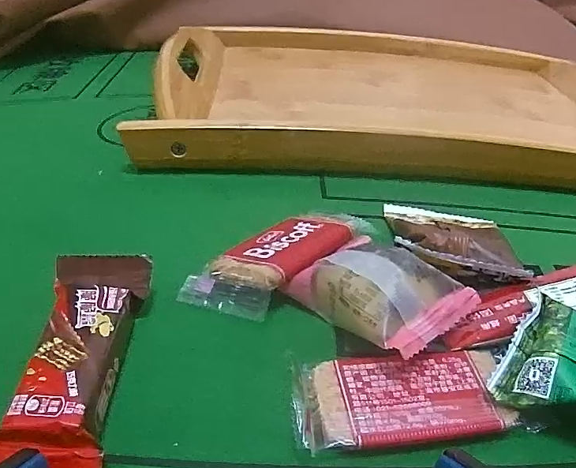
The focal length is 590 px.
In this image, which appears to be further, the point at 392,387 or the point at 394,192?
the point at 394,192

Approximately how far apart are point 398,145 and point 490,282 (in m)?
0.111

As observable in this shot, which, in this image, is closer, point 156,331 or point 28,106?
point 156,331

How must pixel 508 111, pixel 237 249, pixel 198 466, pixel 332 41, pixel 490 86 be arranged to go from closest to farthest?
pixel 198 466 < pixel 237 249 < pixel 508 111 < pixel 490 86 < pixel 332 41

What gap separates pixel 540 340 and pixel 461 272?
0.164 ft

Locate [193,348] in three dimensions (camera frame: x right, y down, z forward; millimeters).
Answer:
(-32, 38, 195)

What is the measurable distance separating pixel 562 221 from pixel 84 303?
0.787 ft

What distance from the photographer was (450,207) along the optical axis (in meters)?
0.292

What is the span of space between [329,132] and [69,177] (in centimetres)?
14.1

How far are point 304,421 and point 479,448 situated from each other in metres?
0.054

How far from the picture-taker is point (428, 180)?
315mm

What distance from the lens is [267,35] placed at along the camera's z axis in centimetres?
50.8

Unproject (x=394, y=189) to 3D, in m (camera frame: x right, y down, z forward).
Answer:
(0.055, -0.024, 0.305)

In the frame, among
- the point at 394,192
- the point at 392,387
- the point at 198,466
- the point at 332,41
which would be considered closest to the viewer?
the point at 198,466

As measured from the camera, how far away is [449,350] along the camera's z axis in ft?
0.623

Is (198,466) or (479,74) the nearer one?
(198,466)

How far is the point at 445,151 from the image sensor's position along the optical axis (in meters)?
0.307

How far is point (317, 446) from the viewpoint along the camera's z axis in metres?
0.161

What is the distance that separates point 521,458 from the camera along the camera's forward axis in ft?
0.521

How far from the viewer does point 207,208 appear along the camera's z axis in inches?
10.97

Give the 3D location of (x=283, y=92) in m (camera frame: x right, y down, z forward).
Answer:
(-0.002, -0.098, 0.402)

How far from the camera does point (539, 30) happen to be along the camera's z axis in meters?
0.572

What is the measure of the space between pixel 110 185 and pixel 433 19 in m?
0.397
